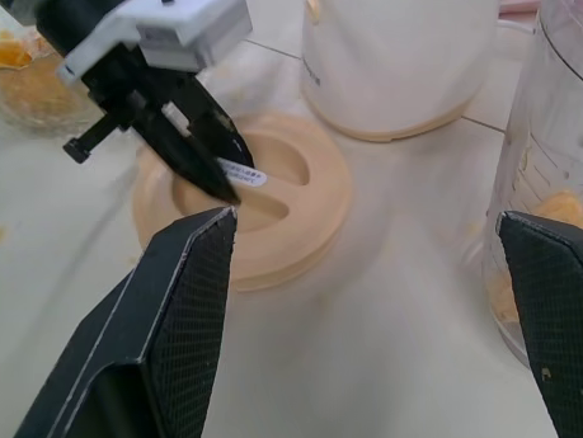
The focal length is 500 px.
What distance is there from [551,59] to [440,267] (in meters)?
0.16

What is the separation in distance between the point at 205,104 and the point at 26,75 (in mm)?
120

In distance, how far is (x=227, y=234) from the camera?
9.8 cm

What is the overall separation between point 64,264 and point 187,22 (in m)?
0.17

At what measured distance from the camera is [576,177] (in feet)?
0.48

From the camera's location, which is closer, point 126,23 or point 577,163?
point 577,163

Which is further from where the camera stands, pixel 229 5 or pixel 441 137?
pixel 441 137

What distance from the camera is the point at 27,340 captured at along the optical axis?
26.4 centimetres

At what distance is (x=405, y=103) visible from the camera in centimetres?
31.5

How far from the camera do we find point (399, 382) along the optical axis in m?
0.24

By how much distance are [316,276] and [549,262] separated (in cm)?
20.1

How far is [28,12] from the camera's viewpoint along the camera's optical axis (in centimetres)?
23.2

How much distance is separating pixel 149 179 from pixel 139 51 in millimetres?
90

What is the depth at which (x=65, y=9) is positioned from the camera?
22.9cm

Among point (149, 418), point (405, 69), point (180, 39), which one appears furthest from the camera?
point (405, 69)

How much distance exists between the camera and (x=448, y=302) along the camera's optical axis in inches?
10.36

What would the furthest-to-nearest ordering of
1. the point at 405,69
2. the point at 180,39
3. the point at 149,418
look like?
1. the point at 405,69
2. the point at 180,39
3. the point at 149,418

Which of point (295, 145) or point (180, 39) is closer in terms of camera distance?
point (180, 39)

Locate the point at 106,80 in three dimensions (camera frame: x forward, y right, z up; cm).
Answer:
(23.7, -8.8, 6.6)

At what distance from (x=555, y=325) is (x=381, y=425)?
0.17m

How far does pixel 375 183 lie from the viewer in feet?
1.05

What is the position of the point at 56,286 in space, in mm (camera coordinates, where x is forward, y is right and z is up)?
(283, -130, -37)

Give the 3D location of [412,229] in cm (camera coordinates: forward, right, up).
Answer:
(29.6, 7.2, -0.6)
